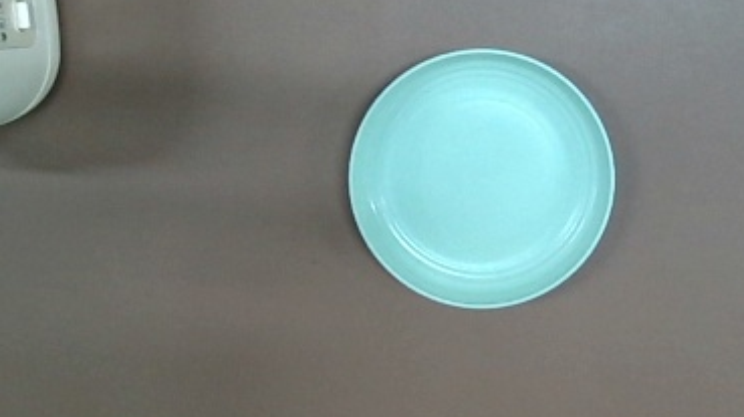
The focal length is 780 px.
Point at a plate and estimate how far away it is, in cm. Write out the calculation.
Location: (480, 162)
Endpoints: (349, 179), (613, 179)
Span in the image = 613 - 349 = 264 px
Actual span ~ 19.7 cm
Distance = focal length * actual span / span in the image = 780 * 19.7 / 264 = 58.2 cm
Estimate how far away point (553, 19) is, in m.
0.582
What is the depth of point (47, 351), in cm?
63.8
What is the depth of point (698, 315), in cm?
62.0
